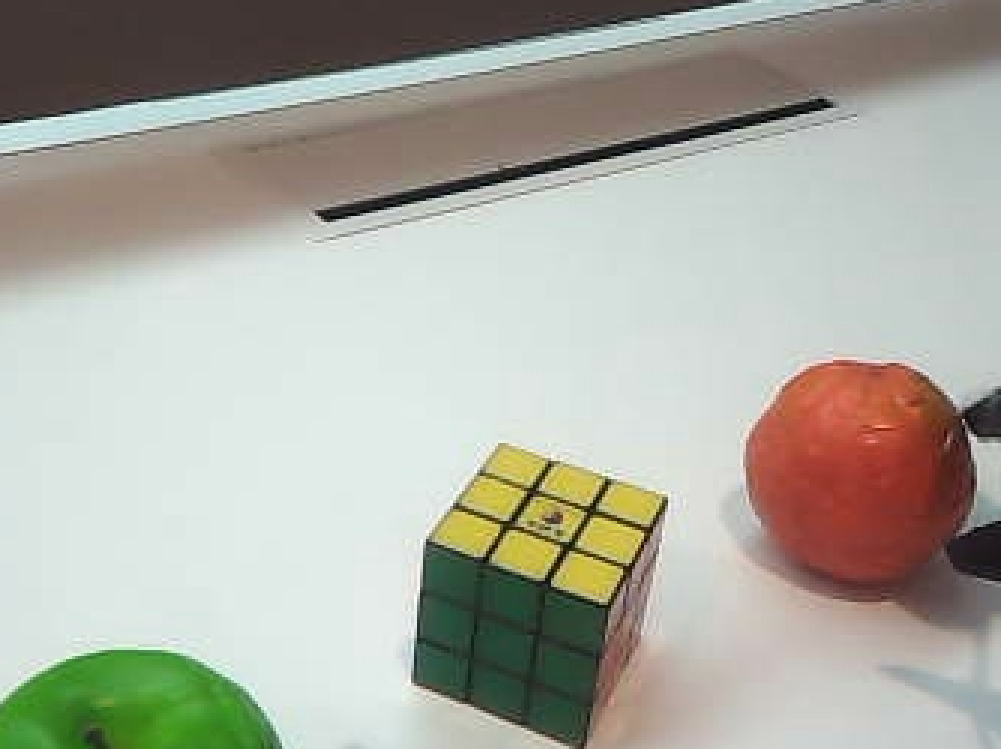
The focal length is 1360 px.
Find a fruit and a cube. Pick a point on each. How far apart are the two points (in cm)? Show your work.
Fruit: pixel (858, 453), depth ≈ 44.4 cm
Cube: pixel (537, 564), depth ≈ 38.3 cm
Offset across the image ≈ 11.3 cm
Depth offset = 44.4 − 38.3 = 6.1 cm
Straight-line distance = √(offset across the image² + depth offset²) = √(11.3² + 6.1²) = 12.8 cm
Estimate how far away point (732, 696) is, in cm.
42.7
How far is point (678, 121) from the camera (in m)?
0.814
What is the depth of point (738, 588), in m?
0.468
